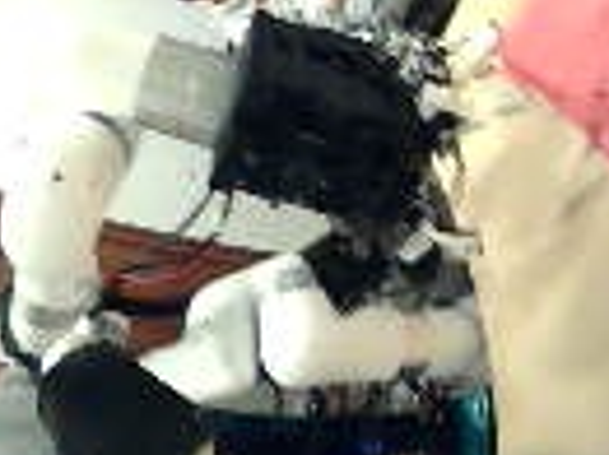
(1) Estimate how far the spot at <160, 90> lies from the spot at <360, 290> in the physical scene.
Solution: 22.8 cm
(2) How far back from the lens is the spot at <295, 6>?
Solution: 114.0 cm
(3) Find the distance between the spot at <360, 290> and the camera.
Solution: 31.7 cm
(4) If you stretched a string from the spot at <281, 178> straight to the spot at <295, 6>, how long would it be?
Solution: 119.0 cm
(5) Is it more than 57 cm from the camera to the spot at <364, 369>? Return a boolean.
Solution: False
